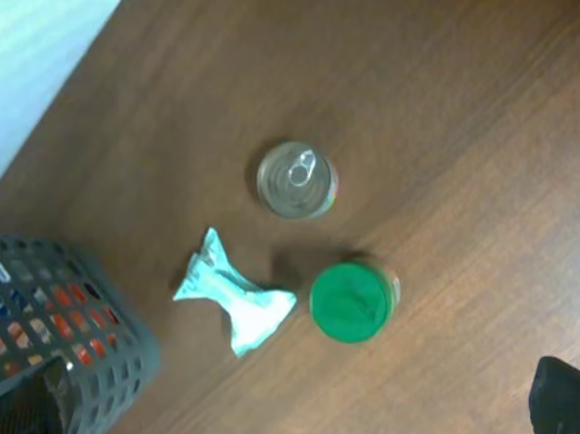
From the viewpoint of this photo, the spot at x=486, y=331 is 40.6 centimetres away.
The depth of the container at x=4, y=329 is 37.6 centimetres.
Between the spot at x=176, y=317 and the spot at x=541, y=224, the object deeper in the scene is the spot at x=176, y=317.
